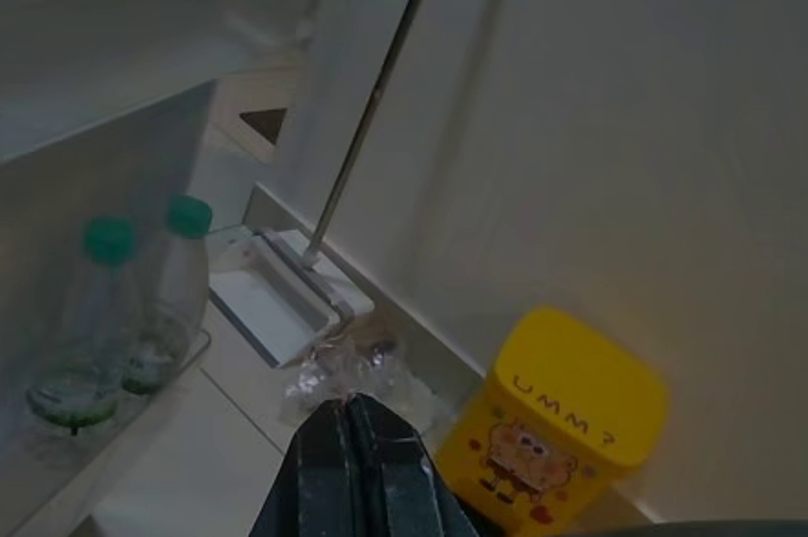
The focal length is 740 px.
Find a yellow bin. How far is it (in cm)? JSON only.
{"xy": [551, 431], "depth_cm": 84.2}
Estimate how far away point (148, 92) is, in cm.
27.8
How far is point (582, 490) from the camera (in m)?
0.861
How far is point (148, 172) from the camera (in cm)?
41.9
